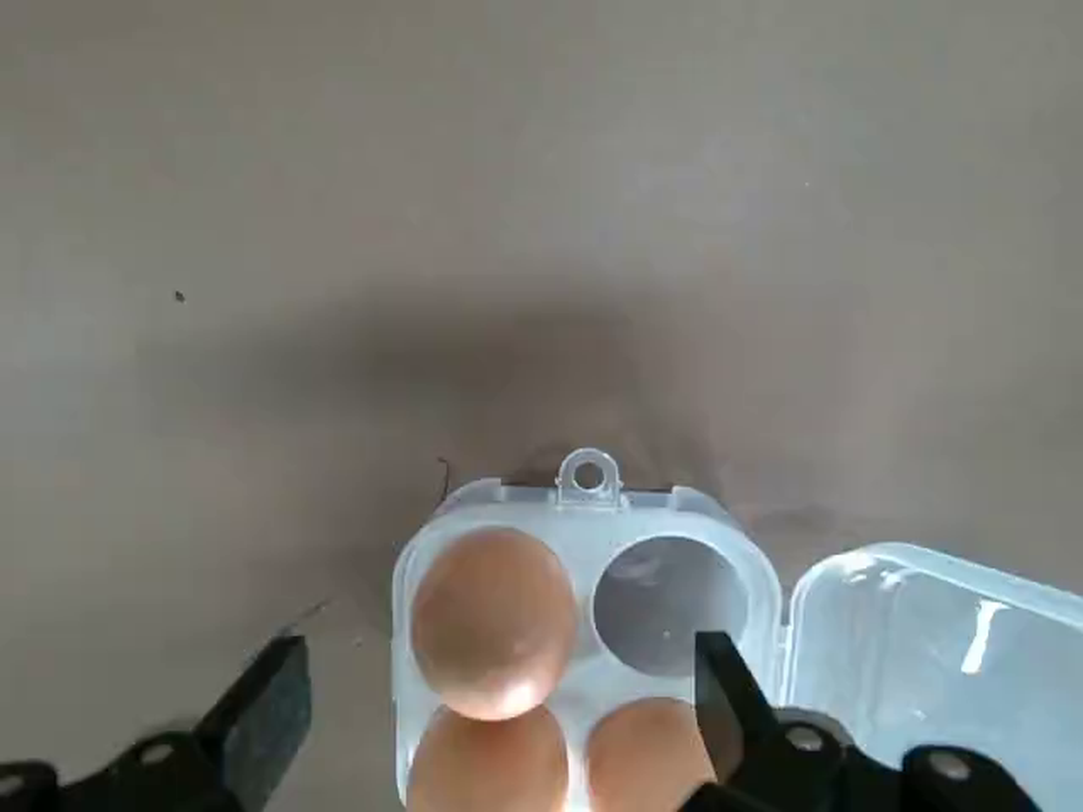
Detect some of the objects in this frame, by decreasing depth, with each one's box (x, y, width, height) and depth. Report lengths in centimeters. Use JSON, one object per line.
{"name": "clear plastic egg carton", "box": [393, 448, 389, 362], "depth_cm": 18.2}
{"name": "brown egg", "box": [585, 697, 131, 115], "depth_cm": 16.7}
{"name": "brown egg", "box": [406, 707, 163, 105], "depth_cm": 16.5}
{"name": "brown egg", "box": [411, 528, 166, 193], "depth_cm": 15.4}

